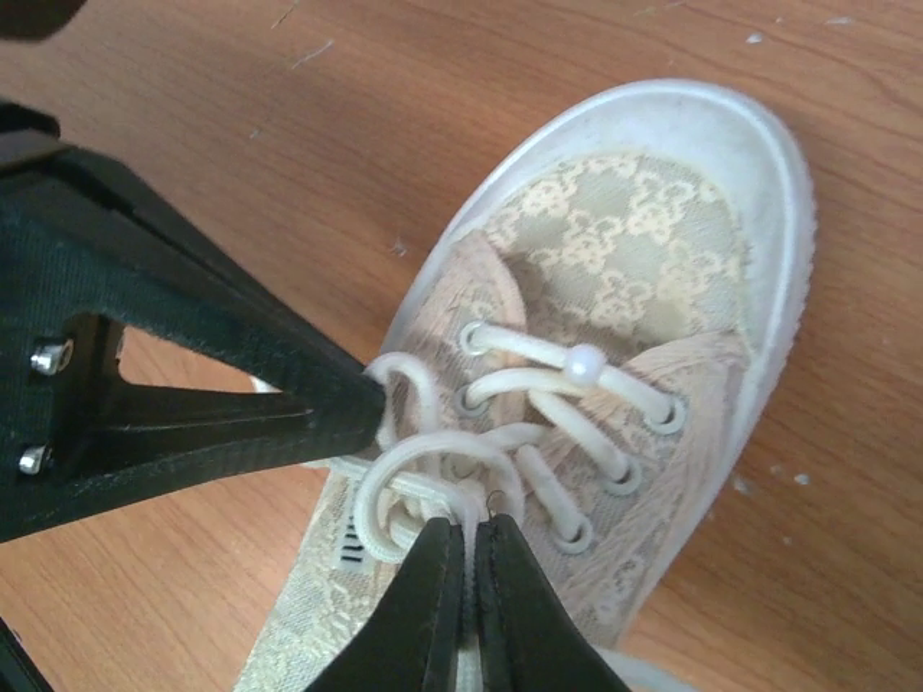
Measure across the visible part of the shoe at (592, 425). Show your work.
Physical size ≈ 8.1 cm
Endpoints: (380, 357), (730, 470)
Apparent size = sqrt((730 - 380)^2 + (470 - 357)^2) = 368 px
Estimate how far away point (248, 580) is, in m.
0.192
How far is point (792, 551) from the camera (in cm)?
15.0
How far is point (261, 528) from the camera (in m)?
0.195
